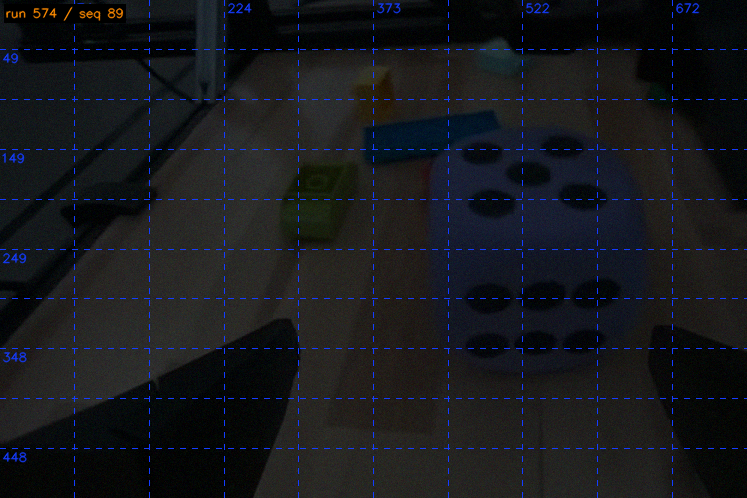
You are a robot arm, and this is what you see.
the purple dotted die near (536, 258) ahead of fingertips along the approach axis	6 cm
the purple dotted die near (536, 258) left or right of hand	right
